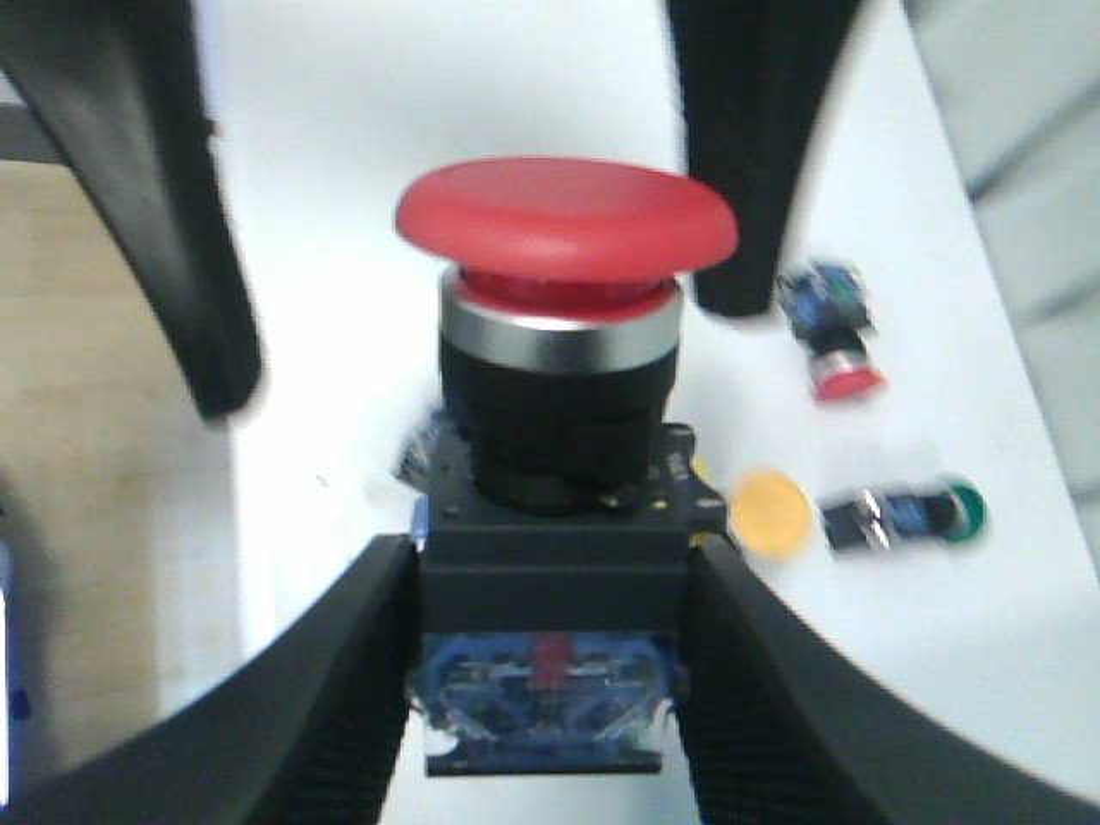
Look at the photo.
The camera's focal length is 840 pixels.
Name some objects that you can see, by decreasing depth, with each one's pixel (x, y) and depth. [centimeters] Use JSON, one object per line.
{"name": "yellow round cap", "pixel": [769, 514], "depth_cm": 40.1}
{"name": "black cylinder with red cap", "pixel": [562, 298], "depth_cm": 9.1}

